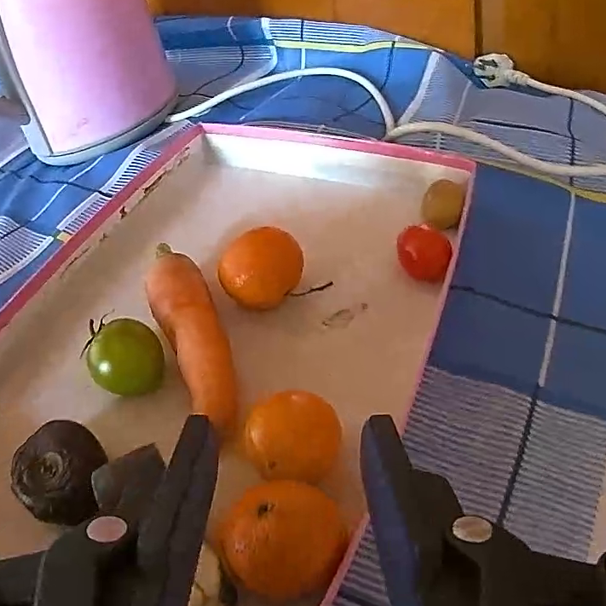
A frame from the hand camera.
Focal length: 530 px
Operator: I'm about to grab the red tomato at (424, 250). How wide is it?
a. 1.1 inches
b. 2.3 inches
c. 0.5 inches
d. 4.9 inches
Robot: a
Operator: Which of the red tomato at (424, 250) and the orange at (282, 538) is at the greater distance from the camera?
a. the red tomato
b. the orange
Robot: a
Operator: Which object lies further away from the lens, the green tomato at (126, 361) or the dark round fruit at (50, 469)?
a. the green tomato
b. the dark round fruit
Robot: a
